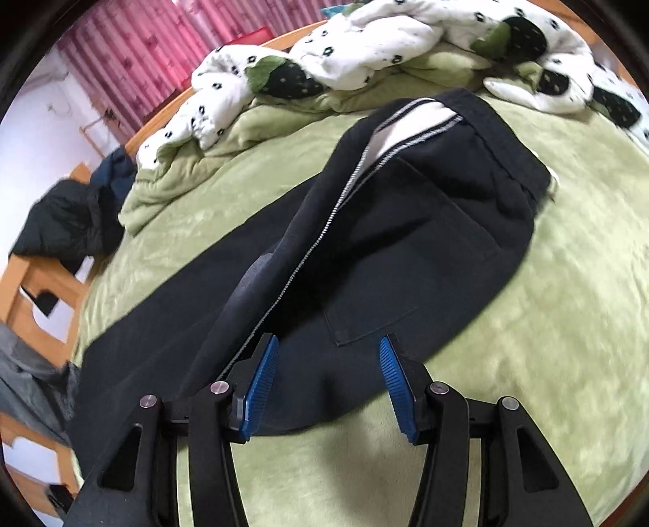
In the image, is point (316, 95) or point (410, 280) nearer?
point (410, 280)

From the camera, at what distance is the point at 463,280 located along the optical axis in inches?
6.97

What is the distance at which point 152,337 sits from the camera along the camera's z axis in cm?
31.5

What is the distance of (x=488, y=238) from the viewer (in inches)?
7.28

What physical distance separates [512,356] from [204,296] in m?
0.351

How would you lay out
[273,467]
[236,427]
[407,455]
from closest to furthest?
1. [236,427]
2. [407,455]
3. [273,467]

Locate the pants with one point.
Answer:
(406, 243)

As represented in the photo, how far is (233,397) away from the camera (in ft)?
0.233

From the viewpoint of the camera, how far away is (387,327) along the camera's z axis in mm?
186

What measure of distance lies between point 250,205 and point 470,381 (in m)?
0.393

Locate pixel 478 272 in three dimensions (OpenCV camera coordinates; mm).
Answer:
(120, -3, 175)

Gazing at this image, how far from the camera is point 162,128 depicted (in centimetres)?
65.8

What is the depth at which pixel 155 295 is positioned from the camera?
36.7cm

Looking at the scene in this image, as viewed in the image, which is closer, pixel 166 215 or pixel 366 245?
pixel 366 245

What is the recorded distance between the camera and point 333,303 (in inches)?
8.39

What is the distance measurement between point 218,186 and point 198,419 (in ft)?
1.841

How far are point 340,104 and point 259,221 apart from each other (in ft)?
1.186

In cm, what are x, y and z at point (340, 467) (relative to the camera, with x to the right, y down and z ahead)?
(0.9, 14.8, 15.1)
